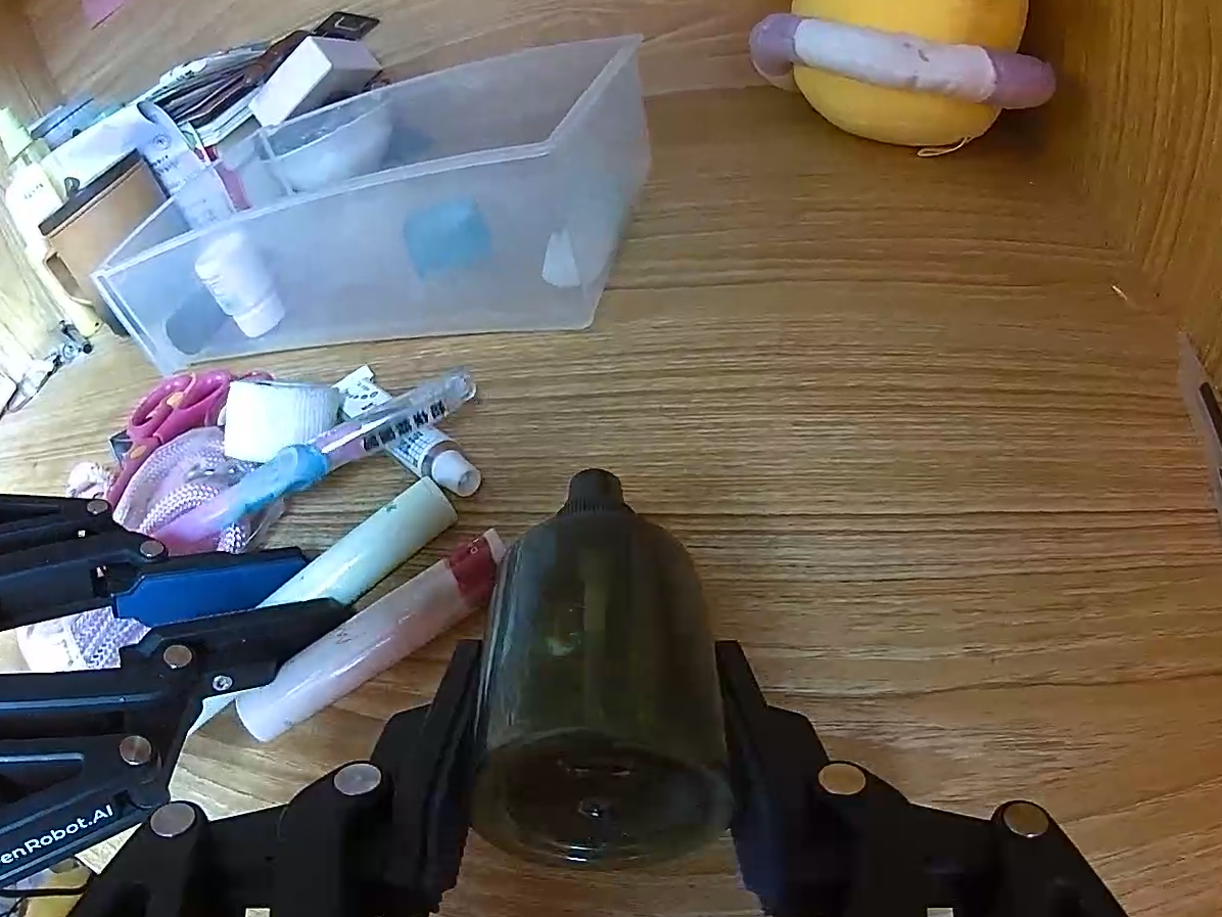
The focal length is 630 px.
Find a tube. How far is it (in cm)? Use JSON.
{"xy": [449, 590], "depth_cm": 15.0}
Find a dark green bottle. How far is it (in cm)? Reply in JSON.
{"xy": [602, 709], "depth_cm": 7.7}
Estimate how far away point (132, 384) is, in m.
0.303
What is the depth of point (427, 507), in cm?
16.9
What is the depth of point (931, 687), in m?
0.120
